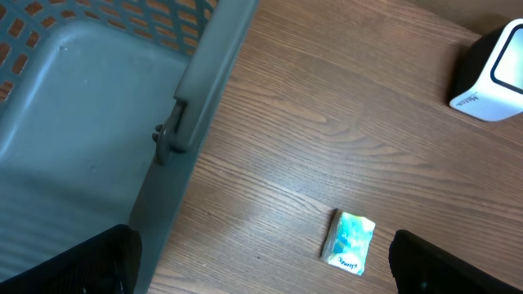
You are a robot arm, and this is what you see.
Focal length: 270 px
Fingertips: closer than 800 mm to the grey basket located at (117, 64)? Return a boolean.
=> true
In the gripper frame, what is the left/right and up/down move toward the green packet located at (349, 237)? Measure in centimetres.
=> Move the gripper 11.6 cm to the right and 18.9 cm down.
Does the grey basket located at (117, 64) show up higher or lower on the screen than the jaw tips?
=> The grey basket located at (117, 64) is higher in the image.
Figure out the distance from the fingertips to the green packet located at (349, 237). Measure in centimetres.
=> About 29.4 cm straight-line.
